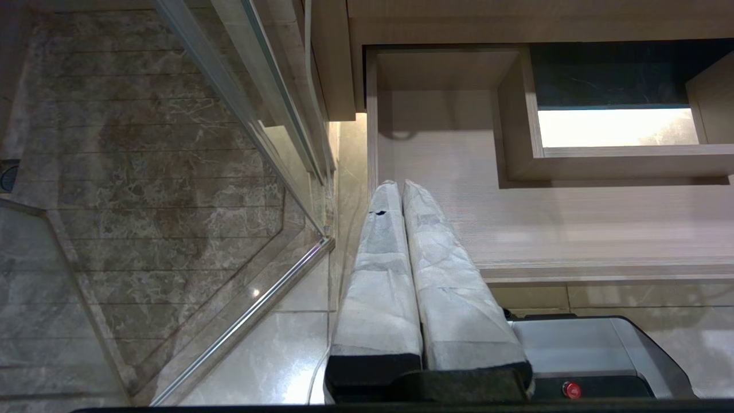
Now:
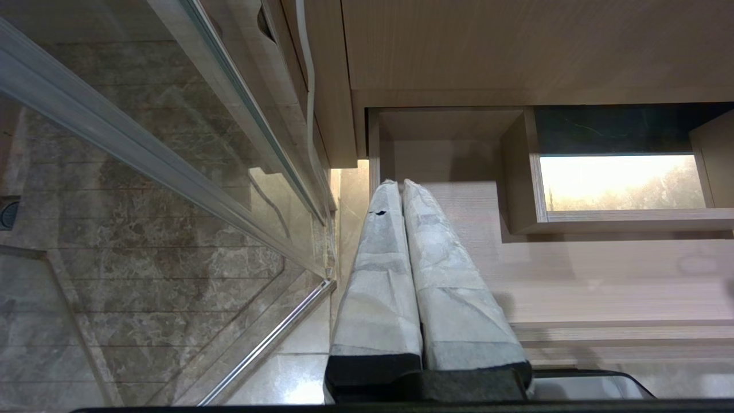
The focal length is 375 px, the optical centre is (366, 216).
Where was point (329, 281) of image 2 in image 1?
[327, 238]
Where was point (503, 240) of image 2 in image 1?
[501, 186]
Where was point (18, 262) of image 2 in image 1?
[17, 217]
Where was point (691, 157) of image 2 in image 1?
[688, 110]
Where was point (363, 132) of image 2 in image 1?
[360, 77]
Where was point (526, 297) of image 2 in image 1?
[523, 241]
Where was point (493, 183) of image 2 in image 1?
[490, 132]
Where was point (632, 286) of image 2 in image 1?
[629, 230]
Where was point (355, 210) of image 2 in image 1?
[353, 172]
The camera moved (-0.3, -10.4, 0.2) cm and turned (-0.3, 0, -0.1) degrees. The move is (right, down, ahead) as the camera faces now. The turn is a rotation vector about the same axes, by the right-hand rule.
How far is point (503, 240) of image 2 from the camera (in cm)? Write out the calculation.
Match in image 1: (501, 186)
Lens distortion: small
Without the rotation = (501, 186) rotated by (0.3, 0, 0.1) degrees = (501, 184)
Disparity in y = 184 − 240 = -56 px
Pixels from centre = 184 − 216 = -32 px
Depth = (focal length × move down − pixels from centre × move ahead) ÷ disparity = (375 × (-10.4) − (-32) × 0.2) ÷ (-56) = (-3900 − (-6.4)) ÷ (-56) = -3893.6 ÷ (-56) = 69.5 cm
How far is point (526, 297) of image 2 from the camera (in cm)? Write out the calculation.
Match in image 1: (523, 241)
Lens distortion: small
Without the rotation = (523, 241) rotated by (0.3, 0, 0.1) degrees = (523, 239)
Disparity in y = 239 − 297 = -58 px
Pixels from centre = 239 − 216 = 23 px
Depth = (focal length × move down − pixels from centre × move ahead) ÷ disparity = (375 × (-10.4) − 23 × 0.2) ÷ (-58) = (-3900 − 4.6) ÷ (-58) = -3904.6 ÷ (-58) = 67.3 cm
